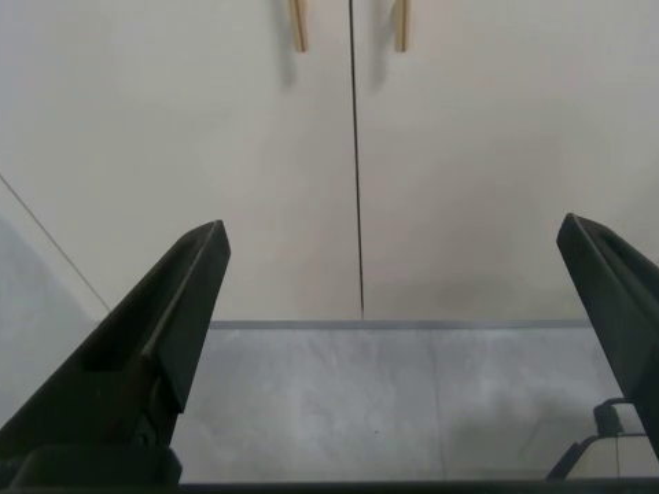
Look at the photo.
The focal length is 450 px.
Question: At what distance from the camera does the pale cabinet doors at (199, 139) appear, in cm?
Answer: 43.2

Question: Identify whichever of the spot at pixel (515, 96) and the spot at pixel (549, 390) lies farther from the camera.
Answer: spot at pixel (549, 390)

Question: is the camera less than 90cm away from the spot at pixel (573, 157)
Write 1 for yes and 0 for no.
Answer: 1

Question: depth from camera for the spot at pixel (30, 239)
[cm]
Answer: 54.6

